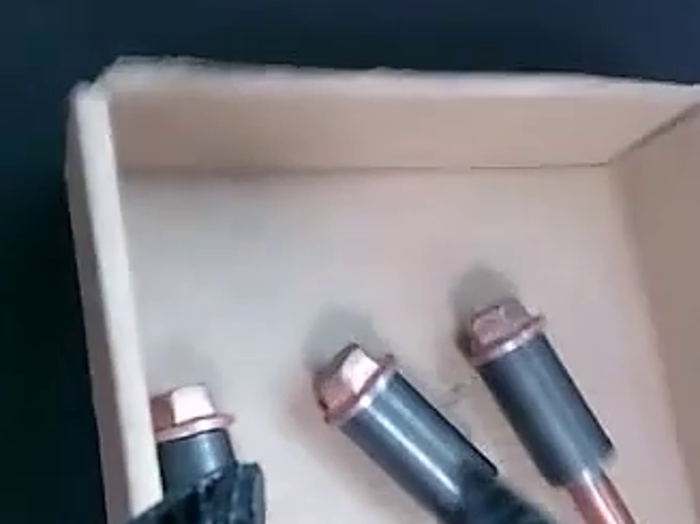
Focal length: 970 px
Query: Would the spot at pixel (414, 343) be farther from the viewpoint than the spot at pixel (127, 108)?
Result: Yes
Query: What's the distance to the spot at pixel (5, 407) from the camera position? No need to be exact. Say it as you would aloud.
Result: Twenty-one centimetres
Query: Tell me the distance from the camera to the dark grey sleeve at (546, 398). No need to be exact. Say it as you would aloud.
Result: Twenty-four centimetres
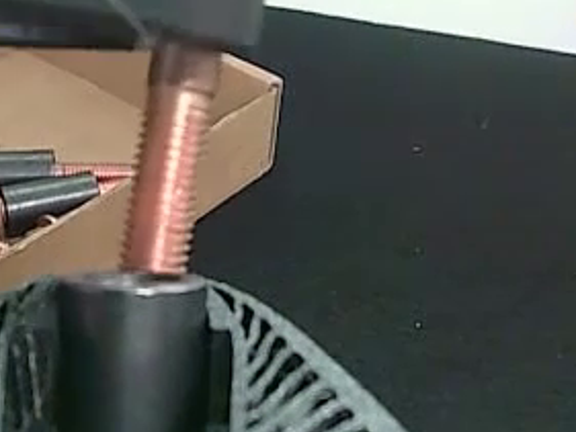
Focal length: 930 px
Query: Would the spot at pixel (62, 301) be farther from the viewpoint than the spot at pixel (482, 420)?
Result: No
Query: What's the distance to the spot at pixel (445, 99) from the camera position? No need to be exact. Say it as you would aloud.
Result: Forty-six centimetres
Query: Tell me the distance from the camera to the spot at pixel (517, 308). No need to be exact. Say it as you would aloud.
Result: Thirty-four centimetres
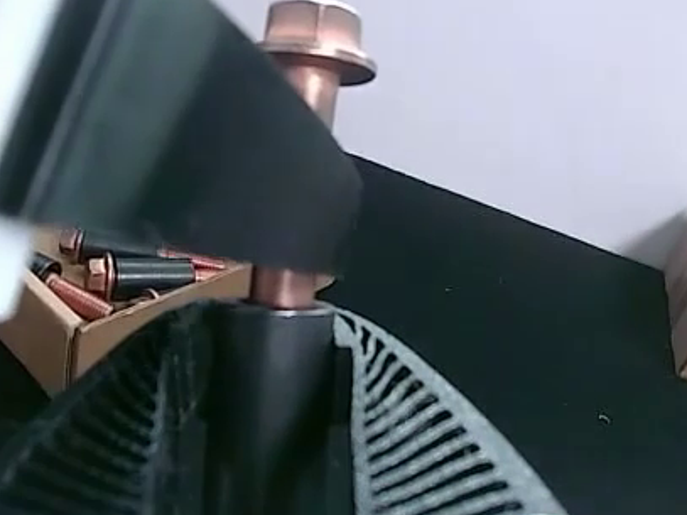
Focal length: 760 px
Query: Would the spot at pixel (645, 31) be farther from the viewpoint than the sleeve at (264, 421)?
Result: Yes
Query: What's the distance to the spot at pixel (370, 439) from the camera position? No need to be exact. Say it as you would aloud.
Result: Ten centimetres
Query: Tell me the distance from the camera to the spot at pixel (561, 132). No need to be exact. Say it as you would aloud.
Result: Forty-eight centimetres
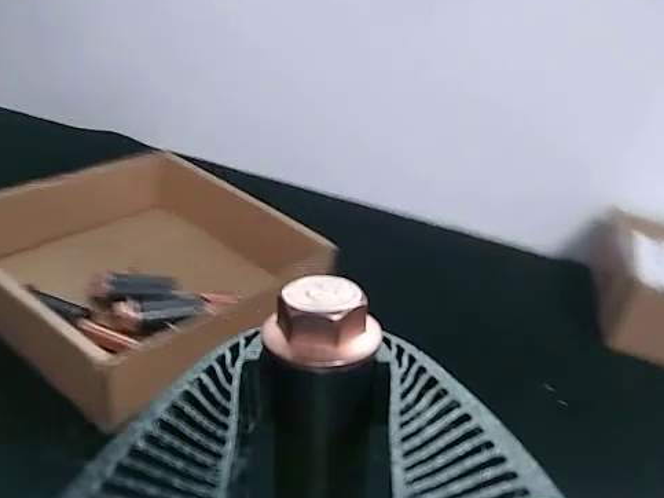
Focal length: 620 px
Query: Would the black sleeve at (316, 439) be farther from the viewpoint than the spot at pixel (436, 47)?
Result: No
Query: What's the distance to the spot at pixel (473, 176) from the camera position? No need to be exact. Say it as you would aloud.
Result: Forty-eight centimetres
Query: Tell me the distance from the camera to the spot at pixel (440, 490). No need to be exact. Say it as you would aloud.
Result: Nine centimetres
